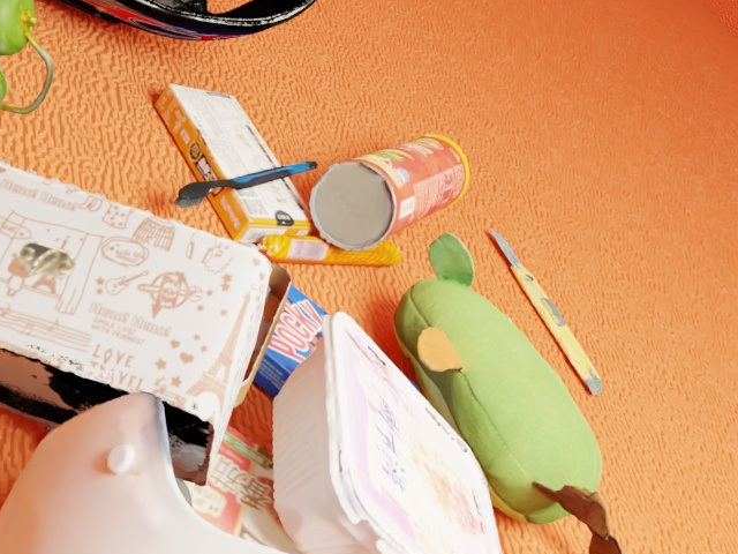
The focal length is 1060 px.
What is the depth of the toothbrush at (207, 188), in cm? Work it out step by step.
Opposite edges: (174, 204), (315, 161)
Physical size across the view ≈ 11.0 cm
Size in the image = √((315 − 174)² + (204 − 161)²) = 147 px
Distance = focal length × physical size / size in the image = 1060 × 11.0 / 147 = 79.3 cm
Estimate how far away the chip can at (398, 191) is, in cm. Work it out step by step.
Opposite edges: (314, 225), (462, 151)
Physical size across the view ≈ 13.8 cm
Size in the image = √((462 − 314)² + (225 − 151)²) = 165 px
Distance = focal length × physical size / size in the image = 1060 × 13.8 / 165 = 88.7 cm
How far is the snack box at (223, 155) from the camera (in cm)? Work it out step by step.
Opposite edges: (173, 84), (265, 237)
Physical size across the view ≈ 14.1 cm
Size in the image = √((265 − 173)² + (237 − 84)²) = 179 px
Distance = focal length × physical size / size in the image = 1060 × 14.1 / 179 = 83.5 cm
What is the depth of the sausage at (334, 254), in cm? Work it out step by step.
Opposite edges: (257, 247), (401, 253)
Physical size across the view ≈ 11.2 cm
Size in the image = √((401 − 257)² + (253 − 247)²) = 144 px
Distance = focal length × physical size / size in the image = 1060 × 11.2 / 144 = 82.4 cm
